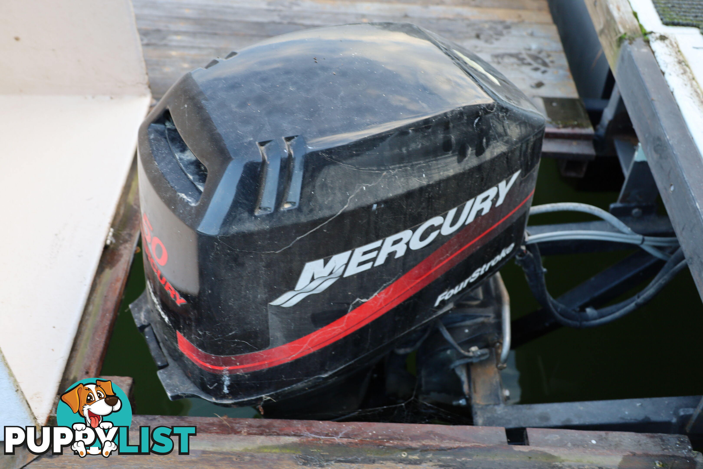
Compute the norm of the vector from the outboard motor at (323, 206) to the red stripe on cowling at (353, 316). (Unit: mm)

~157 mm

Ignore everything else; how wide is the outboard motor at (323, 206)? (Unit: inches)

~14.9 in

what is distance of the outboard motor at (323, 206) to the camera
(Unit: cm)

~77.7 cm

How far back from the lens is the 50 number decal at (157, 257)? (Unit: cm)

~85.5 cm

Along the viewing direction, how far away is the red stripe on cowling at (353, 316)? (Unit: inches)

~34.1 in

